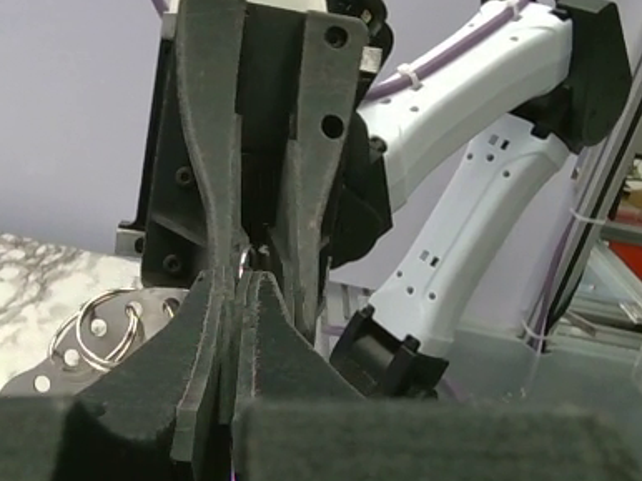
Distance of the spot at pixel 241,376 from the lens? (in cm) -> 9cm
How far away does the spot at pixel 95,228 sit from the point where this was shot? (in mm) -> 828mm
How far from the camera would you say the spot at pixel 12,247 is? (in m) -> 0.78m
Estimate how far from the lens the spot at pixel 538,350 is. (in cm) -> 86cm
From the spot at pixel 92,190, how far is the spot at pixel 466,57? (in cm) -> 55cm
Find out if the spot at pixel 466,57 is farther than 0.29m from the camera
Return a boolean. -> true
